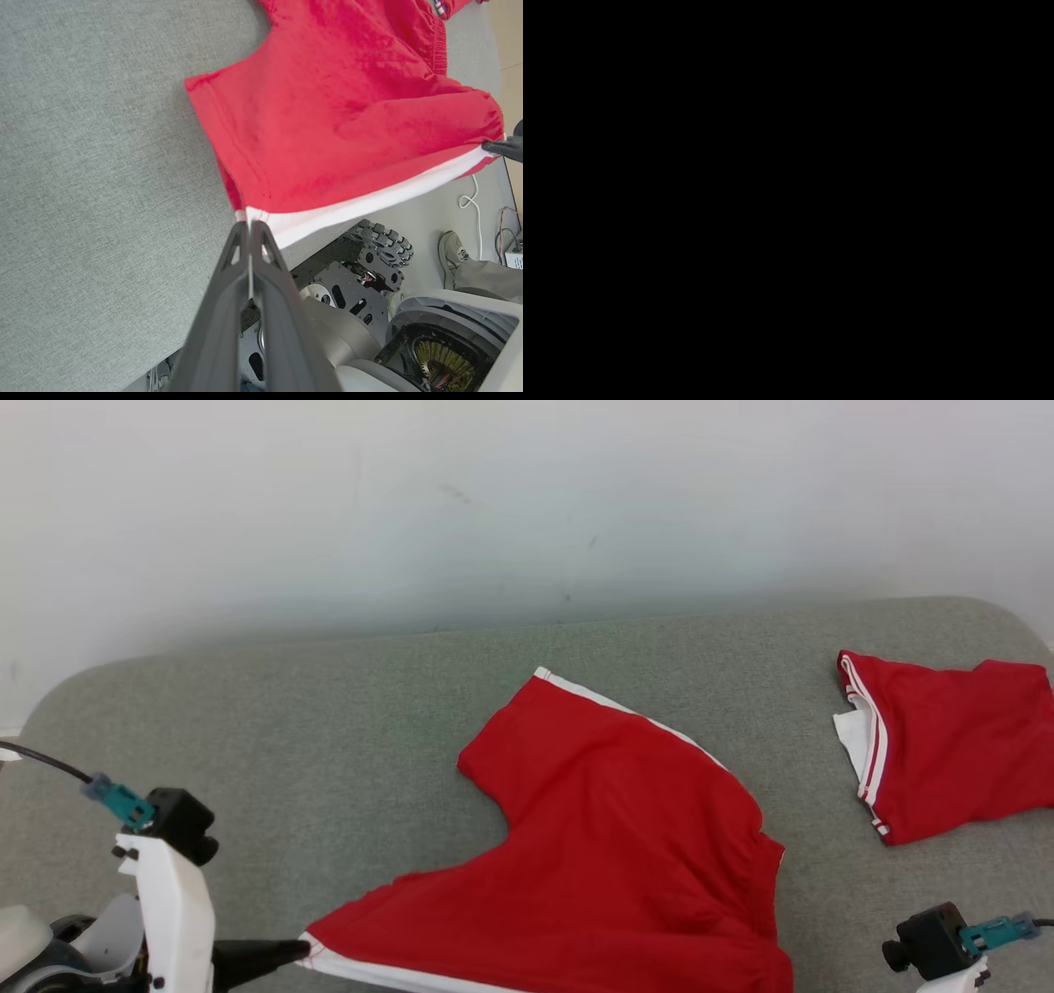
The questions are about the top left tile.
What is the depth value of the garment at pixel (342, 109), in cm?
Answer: Maybe 24 cm.
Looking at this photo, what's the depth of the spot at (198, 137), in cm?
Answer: 20 cm or so.
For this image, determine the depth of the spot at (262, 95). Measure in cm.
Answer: Maybe 21 cm.
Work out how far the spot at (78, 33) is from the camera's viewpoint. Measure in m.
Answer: Estimated at 0.17 m.
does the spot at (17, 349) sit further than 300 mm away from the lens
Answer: No.
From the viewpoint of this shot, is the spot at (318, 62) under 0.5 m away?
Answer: Yes.
